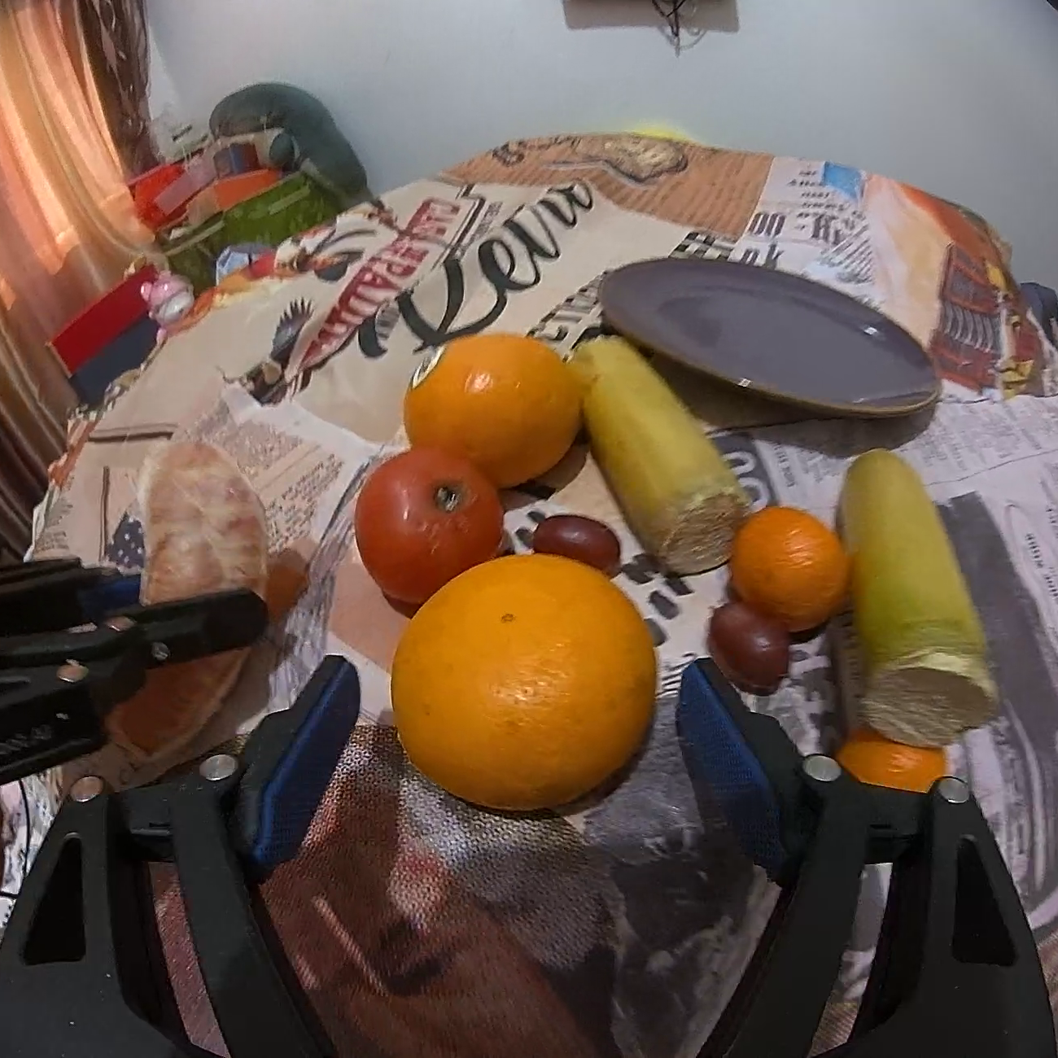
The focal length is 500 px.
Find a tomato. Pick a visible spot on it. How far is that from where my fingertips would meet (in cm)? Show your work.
Where the fingertips would meet: pixel (521, 678), depth: about 12.9 cm
Tomato: pixel (430, 521), depth: about 13.7 cm
Ahead = object depth - fingertip depth = 13.7 - 12.9 = 0.8 cm
Right of the fingertips: about -2.5 cm
Down from the fingertips: about -4.1 cm
Straight-line distance = sqrt(ahead^2 + right^2 + down^2) = sqrt(0.8^2 + (-2.5)^2 + (-4.1)^2) = 4.9 cm
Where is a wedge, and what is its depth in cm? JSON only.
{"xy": [202, 528], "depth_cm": 13.0}
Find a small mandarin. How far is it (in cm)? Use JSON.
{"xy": [788, 566], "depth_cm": 12.1}
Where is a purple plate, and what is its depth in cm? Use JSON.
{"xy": [767, 333], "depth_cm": 23.6}
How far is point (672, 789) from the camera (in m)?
0.11
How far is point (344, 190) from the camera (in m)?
1.21
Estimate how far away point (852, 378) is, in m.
0.20
